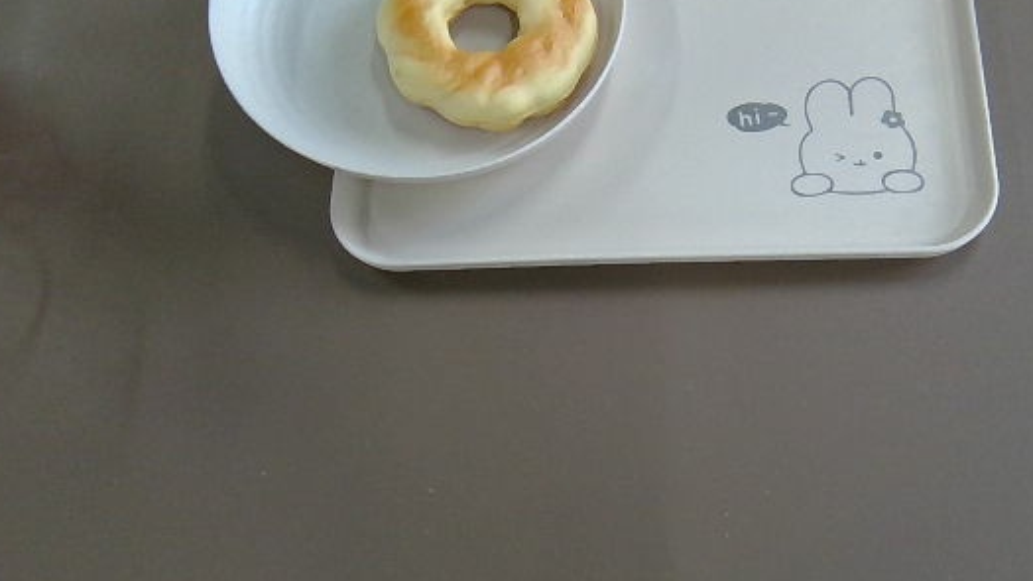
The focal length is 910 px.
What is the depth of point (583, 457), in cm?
39.5
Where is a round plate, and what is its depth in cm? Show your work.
Position in the image: (288, 71)
Edge pixels: (211, 36), (618, 36)
Size in the image = 618 − 211 = 407 px
True size ≈ 19.2 cm
Distance from the camera = focal length × true size / size in the image = 910 × 19.2 / 407 = 42.9 cm
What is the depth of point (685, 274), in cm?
41.8
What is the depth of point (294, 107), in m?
0.44
